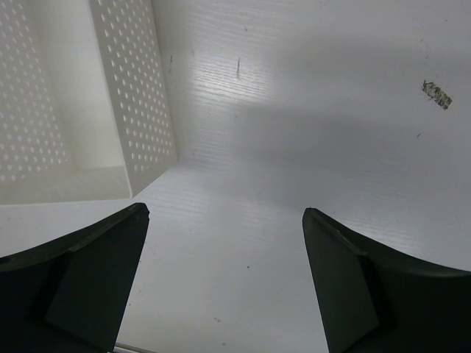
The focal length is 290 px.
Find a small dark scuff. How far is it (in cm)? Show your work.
Pixel: (430, 88)
Opposite edges: (423, 84), (450, 104)
Span in pixels = sqrt((450 - 423)^2 + (104 - 84)^2) = 34 px
Actual span: about 3.0 cm
Depth = focal length * actual span / span in pixels = 290 * 3.0 / 34 = 25.6 cm
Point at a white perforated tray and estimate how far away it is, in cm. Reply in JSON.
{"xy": [87, 135], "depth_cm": 30.2}
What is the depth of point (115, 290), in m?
0.113
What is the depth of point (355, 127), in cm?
26.5
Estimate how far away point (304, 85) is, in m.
0.260
